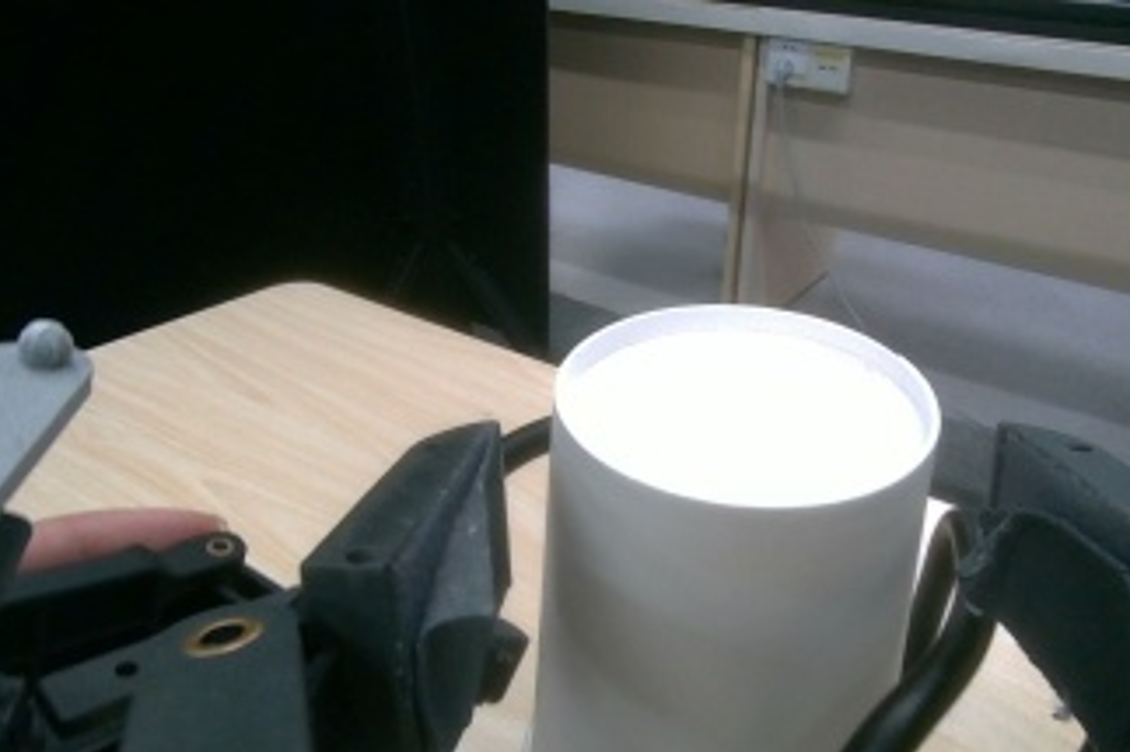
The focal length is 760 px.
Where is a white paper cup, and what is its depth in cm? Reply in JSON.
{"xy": [743, 428], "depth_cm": 11.9}
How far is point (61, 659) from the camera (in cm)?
12.9
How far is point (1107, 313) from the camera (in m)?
1.964
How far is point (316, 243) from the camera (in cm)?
143.1
